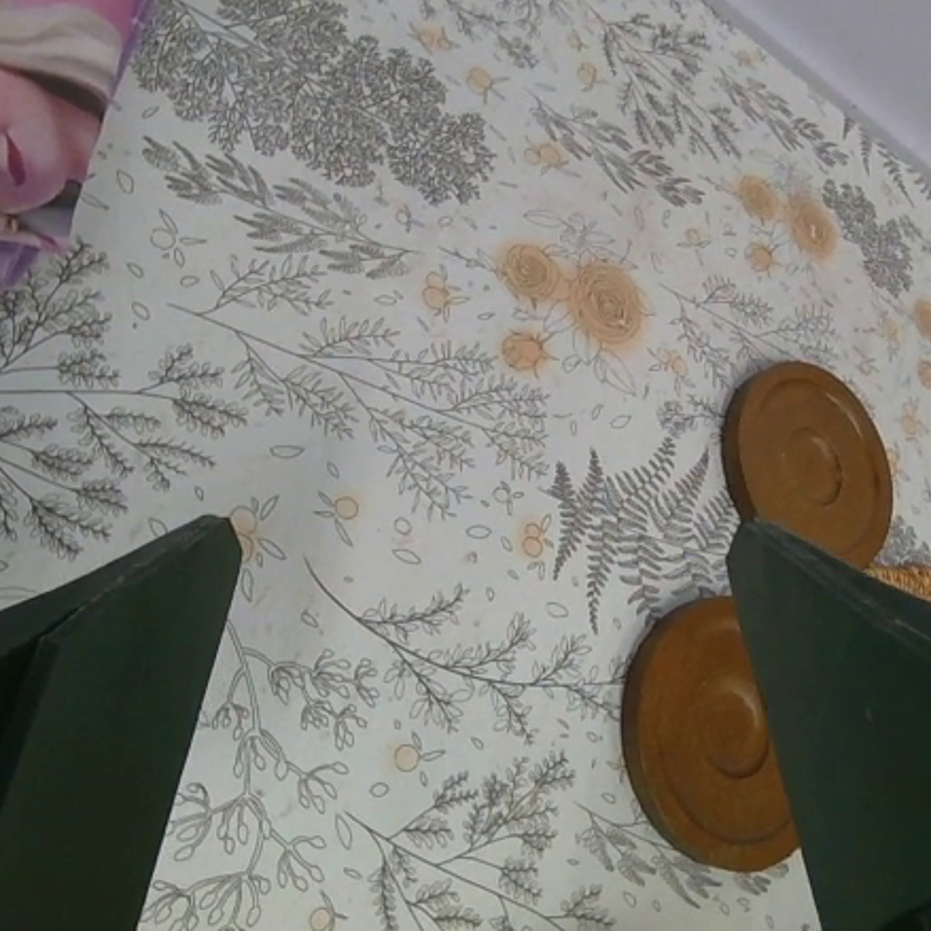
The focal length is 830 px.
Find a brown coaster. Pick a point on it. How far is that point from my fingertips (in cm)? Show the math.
Where the fingertips would meet: pixel (480, 537), depth ≈ 14.9 cm
Brown coaster: pixel (705, 781), depth ≈ 32.9 cm
Ahead = object depth − fingertip depth = 32.9 − 14.9 = 18.0 cm
Right of the fingertips ≈ 8.5 cm
Down from the fingertips ≈ 12.1 cm
Straight-line distance = √(ahead² + right² + down²) = √(18.0² + 8.5² + 12.1²) = 23.3 cm
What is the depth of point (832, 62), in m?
0.529
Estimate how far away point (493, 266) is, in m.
0.359
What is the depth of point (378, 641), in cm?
29.0
